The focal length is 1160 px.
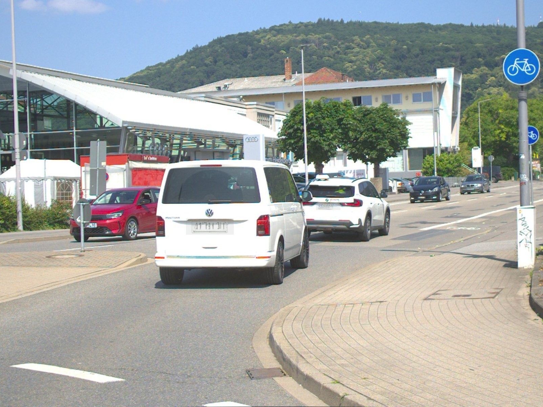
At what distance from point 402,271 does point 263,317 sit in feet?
20.7

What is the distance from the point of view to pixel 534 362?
9316mm

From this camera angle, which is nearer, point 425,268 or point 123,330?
point 123,330

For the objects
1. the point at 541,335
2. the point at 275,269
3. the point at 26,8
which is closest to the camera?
the point at 541,335

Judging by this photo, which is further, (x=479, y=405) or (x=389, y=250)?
(x=389, y=250)

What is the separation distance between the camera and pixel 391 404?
7858 millimetres

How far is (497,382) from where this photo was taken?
8.54m

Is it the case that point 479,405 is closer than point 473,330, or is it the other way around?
point 479,405

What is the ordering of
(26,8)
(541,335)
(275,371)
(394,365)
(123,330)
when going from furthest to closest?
(26,8)
(123,330)
(541,335)
(275,371)
(394,365)

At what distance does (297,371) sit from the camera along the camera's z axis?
986 centimetres

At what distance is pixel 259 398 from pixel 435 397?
1436 mm

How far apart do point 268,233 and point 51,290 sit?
144 inches

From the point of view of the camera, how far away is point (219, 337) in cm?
1261

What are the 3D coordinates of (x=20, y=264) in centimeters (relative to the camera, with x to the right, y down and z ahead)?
(-484, 116, 2241)

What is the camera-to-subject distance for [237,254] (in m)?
17.2

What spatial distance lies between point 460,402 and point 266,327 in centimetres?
594

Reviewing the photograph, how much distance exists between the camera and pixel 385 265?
21841mm

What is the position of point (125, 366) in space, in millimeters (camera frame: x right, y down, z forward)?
(-1321, 1459, 10504)

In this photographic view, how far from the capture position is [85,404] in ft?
28.1

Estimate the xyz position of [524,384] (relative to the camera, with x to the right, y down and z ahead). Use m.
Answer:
(1.80, 1.29, 8.31)

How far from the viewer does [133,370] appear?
10.4 meters

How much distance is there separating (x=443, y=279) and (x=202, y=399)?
9.71 m

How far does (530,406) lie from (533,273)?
10.7 meters
